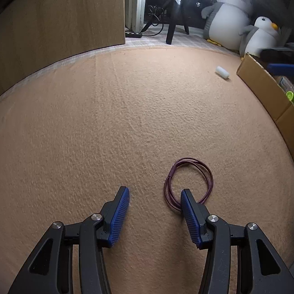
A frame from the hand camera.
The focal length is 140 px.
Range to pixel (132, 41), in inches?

11.5in

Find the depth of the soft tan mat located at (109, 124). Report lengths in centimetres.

15.9cm

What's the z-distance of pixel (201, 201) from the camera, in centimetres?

12.2cm

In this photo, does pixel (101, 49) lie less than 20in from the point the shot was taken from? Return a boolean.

true

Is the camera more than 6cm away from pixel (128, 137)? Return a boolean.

true

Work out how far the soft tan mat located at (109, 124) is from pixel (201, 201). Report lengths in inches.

5.2in

